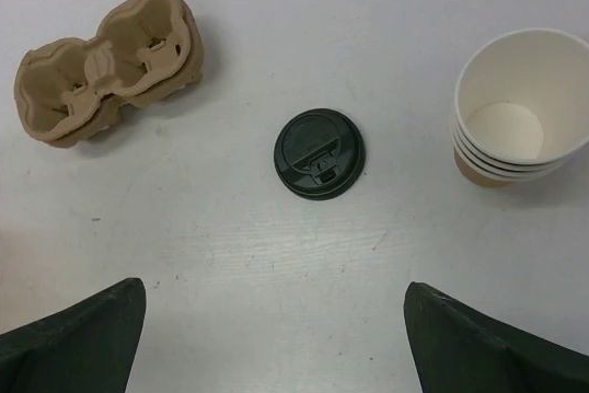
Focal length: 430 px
Would the black lid at (319, 150) remain out ahead of the end effector after it moves 10 cm forward?
Yes.

Estimate how far the black lid at (319, 150) sits to the left or right of the gripper tips. Answer in centimetres.
Right 3.9 cm.

How far apart are the fingertips and the cup at (532, 95) (centimetres)?
Around 28.4 cm.

